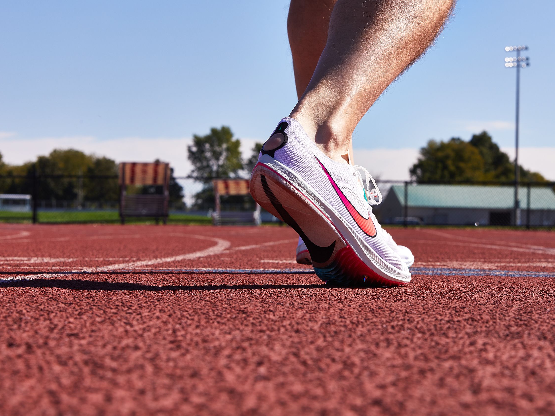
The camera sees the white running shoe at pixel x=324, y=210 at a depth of 1.20 m.
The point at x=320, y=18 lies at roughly 1.30 m from the camera.
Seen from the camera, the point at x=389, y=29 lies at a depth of 1.22 m.
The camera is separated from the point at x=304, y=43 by 1.31 m.
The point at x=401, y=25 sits 1.22 m from the camera.
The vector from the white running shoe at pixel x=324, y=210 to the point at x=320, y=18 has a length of 0.31 m.
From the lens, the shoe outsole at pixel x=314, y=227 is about 1.21 m away.
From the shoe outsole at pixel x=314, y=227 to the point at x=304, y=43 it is 0.30 m.
